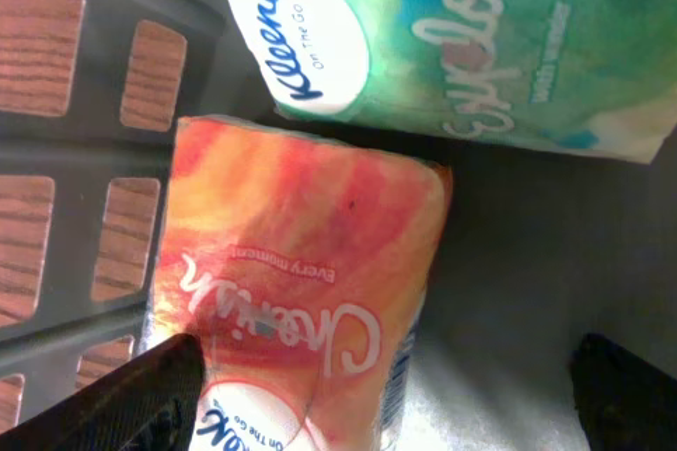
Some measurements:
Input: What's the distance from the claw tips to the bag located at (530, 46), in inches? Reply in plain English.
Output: Right now, the bag located at (530, 46) is 2.7 in from the gripper tips.
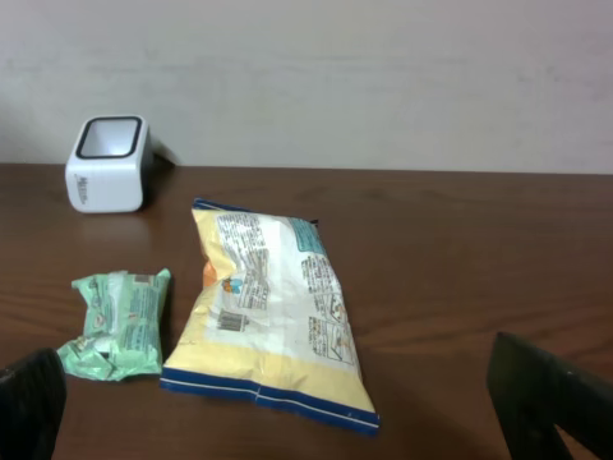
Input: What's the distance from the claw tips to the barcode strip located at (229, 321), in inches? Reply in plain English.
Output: Right now, the barcode strip located at (229, 321) is 6.8 in from the gripper tips.
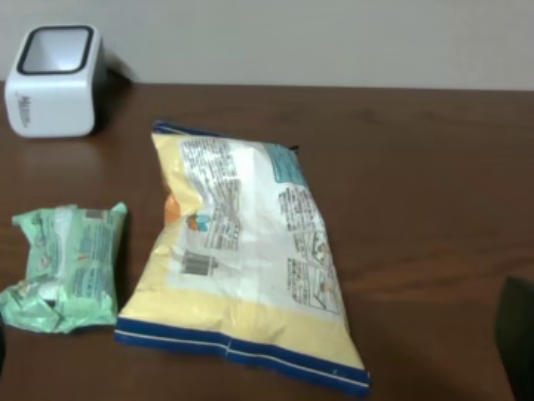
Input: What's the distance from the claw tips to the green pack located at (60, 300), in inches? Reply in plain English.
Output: Right now, the green pack located at (60, 300) is 8.4 in from the gripper tips.
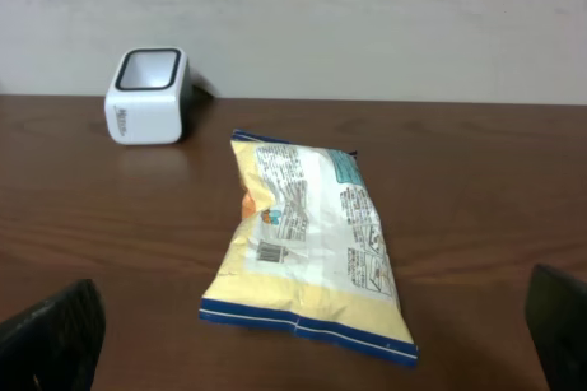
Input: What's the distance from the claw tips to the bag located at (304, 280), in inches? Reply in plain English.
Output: Right now, the bag located at (304, 280) is 6.2 in from the gripper tips.
